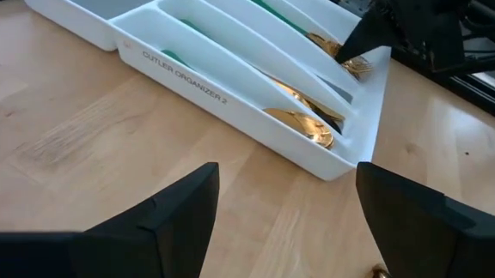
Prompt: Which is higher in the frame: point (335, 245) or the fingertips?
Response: The fingertips.

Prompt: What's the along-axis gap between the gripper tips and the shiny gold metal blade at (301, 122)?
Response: 153 mm.

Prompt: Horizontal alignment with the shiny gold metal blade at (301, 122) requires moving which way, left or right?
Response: Right.

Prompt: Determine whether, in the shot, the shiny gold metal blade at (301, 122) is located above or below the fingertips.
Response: Above.

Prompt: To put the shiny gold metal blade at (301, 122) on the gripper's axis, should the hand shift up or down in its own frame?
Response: Down.

